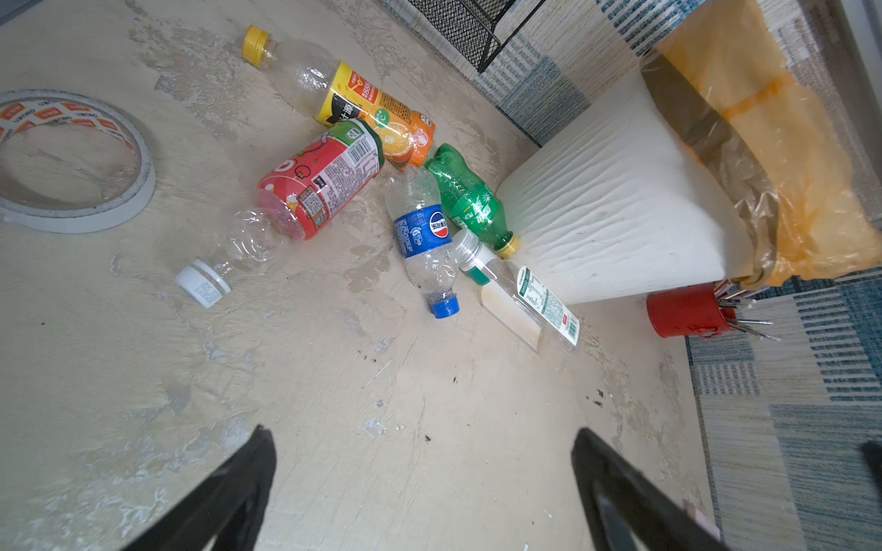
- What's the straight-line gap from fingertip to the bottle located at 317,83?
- Around 32.3 cm, I'd say.
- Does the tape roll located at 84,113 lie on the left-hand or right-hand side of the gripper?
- Going by the photo, left.
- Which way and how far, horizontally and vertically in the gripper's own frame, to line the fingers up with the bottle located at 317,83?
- Shift 10.0 cm left and 10.2 cm up.
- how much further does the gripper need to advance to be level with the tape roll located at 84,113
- Around 19.0 cm to go.
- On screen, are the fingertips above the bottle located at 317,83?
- No.
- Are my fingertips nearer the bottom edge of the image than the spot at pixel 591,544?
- No.
